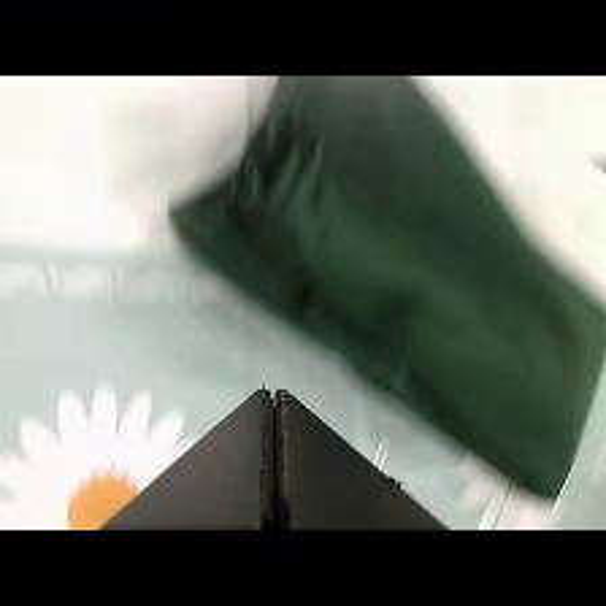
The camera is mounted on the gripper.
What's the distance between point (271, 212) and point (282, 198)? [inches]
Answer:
0.4 in
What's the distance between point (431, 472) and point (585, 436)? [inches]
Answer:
6.6 in
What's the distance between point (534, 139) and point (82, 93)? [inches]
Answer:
13.7 in
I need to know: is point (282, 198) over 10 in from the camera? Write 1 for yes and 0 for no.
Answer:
1
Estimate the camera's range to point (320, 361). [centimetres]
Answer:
40.5 cm
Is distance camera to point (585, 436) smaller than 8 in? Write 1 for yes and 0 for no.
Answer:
0
